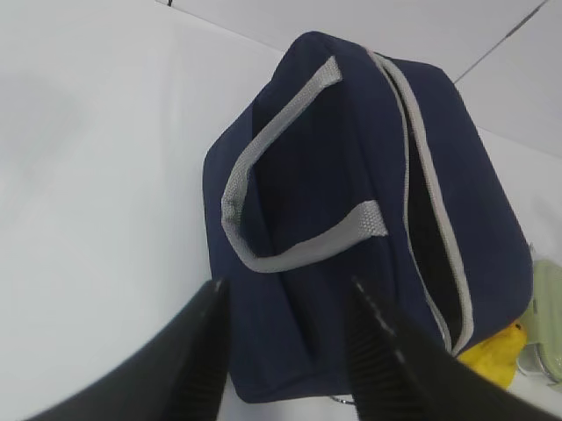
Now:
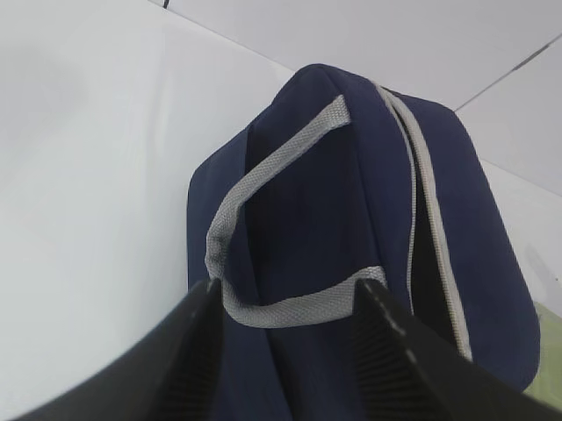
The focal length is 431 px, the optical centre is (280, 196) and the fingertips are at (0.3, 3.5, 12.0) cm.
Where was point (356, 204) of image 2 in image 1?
[352, 150]
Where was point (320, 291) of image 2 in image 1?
[324, 232]
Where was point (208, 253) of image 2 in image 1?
[224, 216]
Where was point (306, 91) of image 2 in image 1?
[301, 58]
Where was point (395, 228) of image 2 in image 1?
[388, 169]
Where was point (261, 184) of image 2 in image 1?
[266, 146]
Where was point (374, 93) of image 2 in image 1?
[365, 55]
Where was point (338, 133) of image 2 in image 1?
[332, 90]
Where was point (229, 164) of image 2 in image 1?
[237, 138]
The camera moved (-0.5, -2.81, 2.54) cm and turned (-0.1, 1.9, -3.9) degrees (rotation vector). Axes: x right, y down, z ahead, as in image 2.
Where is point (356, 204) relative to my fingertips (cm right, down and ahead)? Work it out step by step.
Same point in image 1: (352, 150)
Lens distortion: small
Without the rotation = (352, 150) rotated by (0.1, -1.9, 3.9) degrees = (340, 154)
Disparity in y = 154 - 204 = -50 px
Pixels from centre = 154 - 196 = -42 px
Depth = (focal length * move down - pixels from centre * move ahead) / disparity = (431 * (-2.81) - (-42) * 2.54) / (-50) = (-1211.11 - (-106.68)) / (-50) = -1104.43 / (-50) = 22.1 cm
Right of the camera = (x - centre x) * depth / focal length = (356 - 280) * 22.1 / 431 = 3.9 cm
Down from the camera = (y - centre y) * depth / focal length = (204 - 196) * 22.1 / 431 = 0.4 cm
From the fingertips = (right, down, depth) - fingertips = (3.9, 0.4, 22.1) - (0.3, 3.5, 12.0) = (3.6, -3.1, 10.1) cm
If I closed now, would that point be between the fingertips? no
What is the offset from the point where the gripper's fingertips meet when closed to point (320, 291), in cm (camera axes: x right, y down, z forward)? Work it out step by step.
Same point in image 1: (324, 232)
Lens distortion: small
Without the rotation = (324, 232) rotated by (0.1, -1.9, 3.9) degrees = (307, 234)
Disparity in y = 234 - 291 = -57 px
Pixels from centre = 234 - 196 = 38 px
Depth = (focal length * move down - pixels from centre * move ahead) / disparity = (431 * (-2.81) - 38 * 2.54) / (-57) = (-1211.11 - 96.52) / (-57) = -1307.63 / (-57) = 22.9 cm
Right of the camera = (x - centre x) * depth / focal length = (320 - 280) * 22.9 / 431 = 2.1 cm
Down from the camera = (y - centre y) * depth / focal length = (291 - 196) * 22.9 / 431 = 5.0 cm
From the fingertips = (right, down, depth) - fingertips = (2.1, 5.0, 22.9) - (0.3, 3.5, 12.0) = (1.8, 1.5, 10.9) cm
If I closed now, would that point be between the fingertips? no
